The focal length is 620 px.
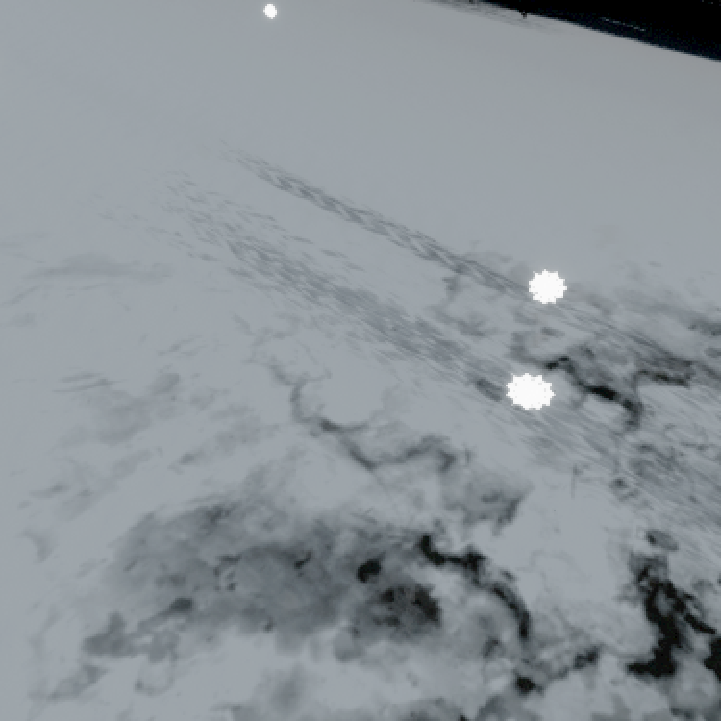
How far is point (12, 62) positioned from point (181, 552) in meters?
5.91

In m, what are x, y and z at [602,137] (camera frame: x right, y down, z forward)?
(2.04, -1.84, 5.08)

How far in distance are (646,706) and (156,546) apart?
174 centimetres

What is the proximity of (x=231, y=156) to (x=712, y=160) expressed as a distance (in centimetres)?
372

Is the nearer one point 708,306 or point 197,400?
point 197,400

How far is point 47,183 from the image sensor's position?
4.46m

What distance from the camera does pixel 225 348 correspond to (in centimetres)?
310

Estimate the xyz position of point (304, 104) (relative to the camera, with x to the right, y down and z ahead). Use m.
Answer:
(-0.43, -2.16, 5.58)

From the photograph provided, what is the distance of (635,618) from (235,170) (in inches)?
153

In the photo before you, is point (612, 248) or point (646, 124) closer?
point (612, 248)

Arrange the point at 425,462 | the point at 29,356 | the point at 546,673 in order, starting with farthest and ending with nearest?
the point at 29,356
the point at 425,462
the point at 546,673

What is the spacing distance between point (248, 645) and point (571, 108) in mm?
5331

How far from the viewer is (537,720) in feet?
5.64

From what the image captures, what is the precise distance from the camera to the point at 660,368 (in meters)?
2.90

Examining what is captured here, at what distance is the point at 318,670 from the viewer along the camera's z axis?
6.22 ft

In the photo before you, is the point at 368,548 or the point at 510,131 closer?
the point at 368,548

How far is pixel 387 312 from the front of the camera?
10.8ft

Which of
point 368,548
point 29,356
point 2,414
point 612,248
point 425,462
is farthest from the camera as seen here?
point 612,248

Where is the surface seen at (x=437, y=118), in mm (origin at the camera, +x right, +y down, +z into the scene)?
(690, -2038, 5377)

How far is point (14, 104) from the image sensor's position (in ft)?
18.3

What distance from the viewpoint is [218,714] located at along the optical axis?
1.81m

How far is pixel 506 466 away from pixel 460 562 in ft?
1.65

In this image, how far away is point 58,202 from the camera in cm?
427
